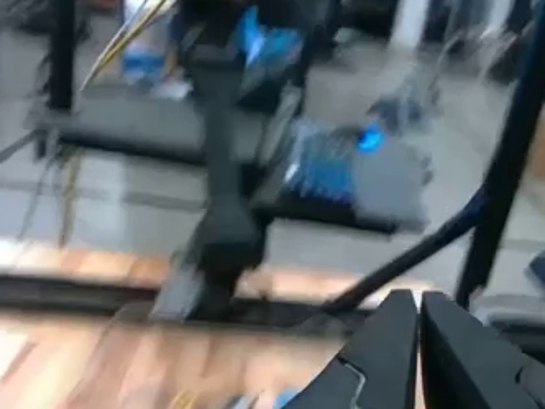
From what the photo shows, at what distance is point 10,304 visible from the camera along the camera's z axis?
813mm

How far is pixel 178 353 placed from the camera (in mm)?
754

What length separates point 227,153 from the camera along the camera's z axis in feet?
2.504

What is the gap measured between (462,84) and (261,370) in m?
4.491

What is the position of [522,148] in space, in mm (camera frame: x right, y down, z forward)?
(307, -70, 616)

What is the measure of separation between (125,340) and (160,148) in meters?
0.372

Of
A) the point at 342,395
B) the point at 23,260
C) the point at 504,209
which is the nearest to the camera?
the point at 342,395

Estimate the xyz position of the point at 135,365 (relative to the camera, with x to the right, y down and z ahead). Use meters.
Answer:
(-0.176, 0.211, 0.731)

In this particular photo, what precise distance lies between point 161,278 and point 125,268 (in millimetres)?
63

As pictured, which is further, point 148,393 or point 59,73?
point 59,73

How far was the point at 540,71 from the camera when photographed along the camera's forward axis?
0.561 metres

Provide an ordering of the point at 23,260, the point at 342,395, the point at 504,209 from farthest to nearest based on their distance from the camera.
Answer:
the point at 23,260
the point at 504,209
the point at 342,395

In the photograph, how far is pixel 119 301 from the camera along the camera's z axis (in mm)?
829

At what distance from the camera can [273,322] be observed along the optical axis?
801mm

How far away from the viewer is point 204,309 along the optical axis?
769 mm

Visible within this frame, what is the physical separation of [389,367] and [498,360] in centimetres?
1.5

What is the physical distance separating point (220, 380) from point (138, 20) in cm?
94.2

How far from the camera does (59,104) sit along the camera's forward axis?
1036 mm

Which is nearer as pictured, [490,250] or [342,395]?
[342,395]

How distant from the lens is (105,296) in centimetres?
83.8

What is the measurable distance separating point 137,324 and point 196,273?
0.137m

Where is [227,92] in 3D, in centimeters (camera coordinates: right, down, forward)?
(-6.0, -15.7, 77.7)
